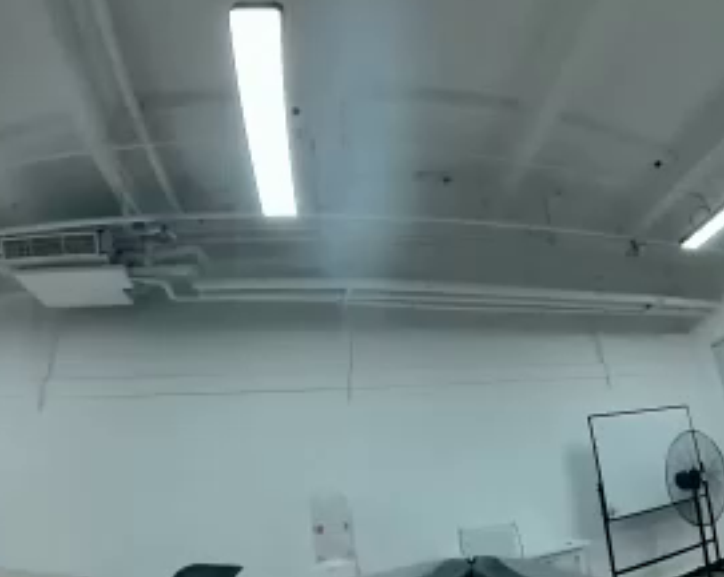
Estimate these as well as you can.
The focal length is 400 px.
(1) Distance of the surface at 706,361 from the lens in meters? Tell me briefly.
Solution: Roughly 3.25 m.
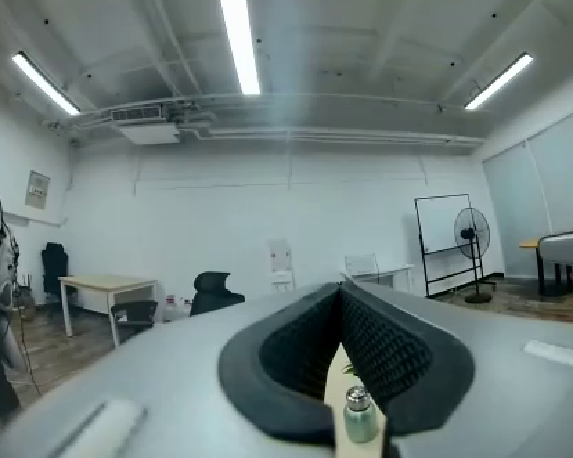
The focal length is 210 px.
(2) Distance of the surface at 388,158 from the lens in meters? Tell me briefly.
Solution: Roughly 3.09 m.
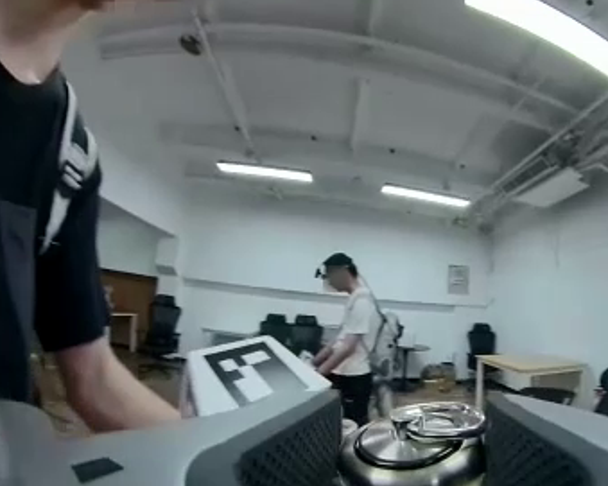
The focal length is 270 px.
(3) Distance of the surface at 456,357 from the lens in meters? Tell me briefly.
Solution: Roughly 4.00 m.
